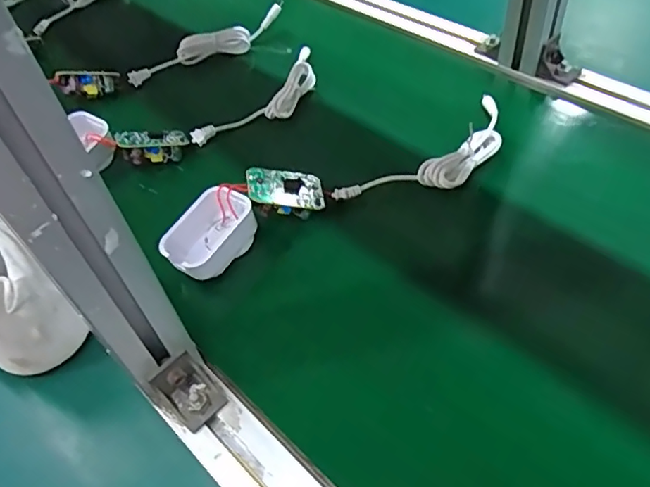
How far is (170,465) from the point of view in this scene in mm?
330

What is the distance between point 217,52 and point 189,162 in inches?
6.58

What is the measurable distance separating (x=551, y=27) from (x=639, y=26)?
0.766 feet

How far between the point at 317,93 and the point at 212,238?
20.9 cm

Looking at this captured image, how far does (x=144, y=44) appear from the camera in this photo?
30.45 inches

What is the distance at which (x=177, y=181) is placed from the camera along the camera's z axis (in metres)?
0.523

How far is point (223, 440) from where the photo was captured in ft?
1.092

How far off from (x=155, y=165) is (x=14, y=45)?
1.060 feet

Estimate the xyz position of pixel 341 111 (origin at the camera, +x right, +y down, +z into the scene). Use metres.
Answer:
(0.016, -0.133, 0.554)

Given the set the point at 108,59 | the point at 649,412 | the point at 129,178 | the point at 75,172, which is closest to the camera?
the point at 75,172

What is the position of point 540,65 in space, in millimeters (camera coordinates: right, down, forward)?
(207, -172, 528)

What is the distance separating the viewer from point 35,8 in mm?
785

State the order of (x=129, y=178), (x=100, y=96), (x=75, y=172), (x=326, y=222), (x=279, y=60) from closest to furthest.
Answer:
1. (x=75, y=172)
2. (x=326, y=222)
3. (x=129, y=178)
4. (x=100, y=96)
5. (x=279, y=60)

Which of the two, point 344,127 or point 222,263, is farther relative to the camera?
point 344,127

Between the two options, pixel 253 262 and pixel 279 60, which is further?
pixel 279 60

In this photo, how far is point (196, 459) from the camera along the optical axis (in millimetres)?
325

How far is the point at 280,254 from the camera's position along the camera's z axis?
1.432ft

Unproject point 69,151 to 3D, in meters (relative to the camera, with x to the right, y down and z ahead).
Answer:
(-0.102, -0.037, 0.219)

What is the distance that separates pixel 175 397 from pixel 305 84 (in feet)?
1.105

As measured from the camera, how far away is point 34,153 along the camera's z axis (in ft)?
0.690

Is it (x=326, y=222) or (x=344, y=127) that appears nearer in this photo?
(x=326, y=222)

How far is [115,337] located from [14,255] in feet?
0.280

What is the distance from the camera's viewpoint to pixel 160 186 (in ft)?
1.695
